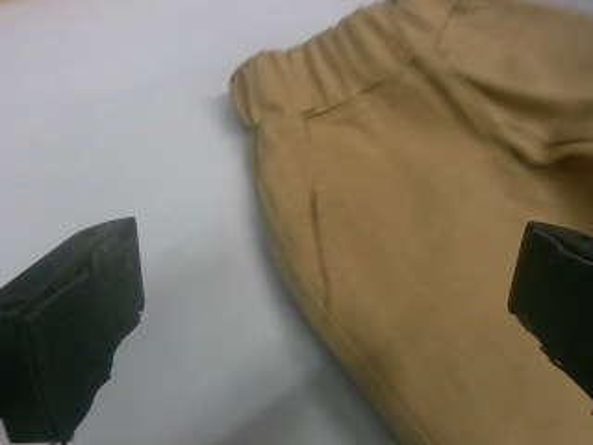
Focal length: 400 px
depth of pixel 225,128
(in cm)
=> 19.4 cm
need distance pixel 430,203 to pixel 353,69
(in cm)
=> 7.7 cm
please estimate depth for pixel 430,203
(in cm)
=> 17.7 cm
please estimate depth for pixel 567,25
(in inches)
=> 10.9 in
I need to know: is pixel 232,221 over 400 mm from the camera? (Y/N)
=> N
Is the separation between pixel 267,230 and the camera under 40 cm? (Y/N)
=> Y
